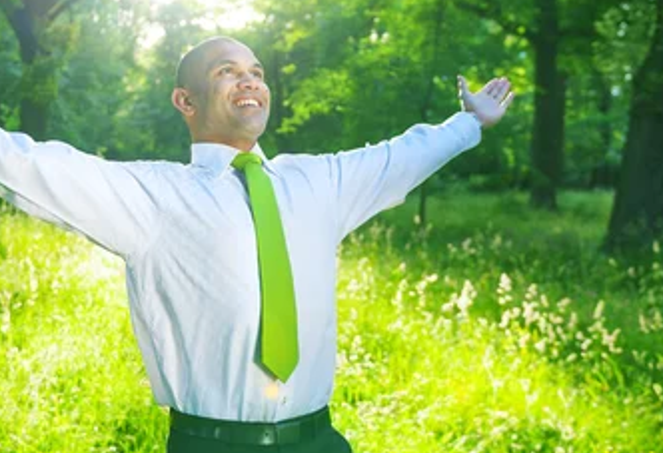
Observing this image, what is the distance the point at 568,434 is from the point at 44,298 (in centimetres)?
430

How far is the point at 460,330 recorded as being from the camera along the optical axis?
275 inches

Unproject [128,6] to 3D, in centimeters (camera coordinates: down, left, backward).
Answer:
(-582, 536, -2274)

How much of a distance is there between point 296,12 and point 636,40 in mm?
6684

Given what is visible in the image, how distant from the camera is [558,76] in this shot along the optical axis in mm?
23884

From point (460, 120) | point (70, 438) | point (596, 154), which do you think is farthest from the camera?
point (596, 154)

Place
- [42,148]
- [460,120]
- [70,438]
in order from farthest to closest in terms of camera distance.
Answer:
[70,438] → [460,120] → [42,148]

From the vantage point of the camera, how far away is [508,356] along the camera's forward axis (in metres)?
6.51

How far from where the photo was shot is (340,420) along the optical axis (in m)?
5.16

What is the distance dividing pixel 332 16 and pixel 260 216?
2732 centimetres

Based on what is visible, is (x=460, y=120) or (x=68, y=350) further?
(x=68, y=350)

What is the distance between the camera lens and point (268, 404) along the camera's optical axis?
233cm

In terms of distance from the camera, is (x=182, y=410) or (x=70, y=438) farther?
(x=70, y=438)

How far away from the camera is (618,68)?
844 inches

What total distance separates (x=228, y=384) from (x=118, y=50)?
35989mm

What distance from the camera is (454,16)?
50.3 ft

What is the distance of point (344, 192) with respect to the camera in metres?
2.69

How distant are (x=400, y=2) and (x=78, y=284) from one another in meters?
10.8

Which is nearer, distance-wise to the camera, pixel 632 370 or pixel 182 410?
pixel 182 410

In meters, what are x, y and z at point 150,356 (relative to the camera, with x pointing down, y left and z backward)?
(0.37, 0.51, -2.45)

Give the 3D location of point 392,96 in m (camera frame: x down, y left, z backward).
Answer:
(-2.18, -1.01, -14.84)

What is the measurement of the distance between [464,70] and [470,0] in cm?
252

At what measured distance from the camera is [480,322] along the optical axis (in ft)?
23.2
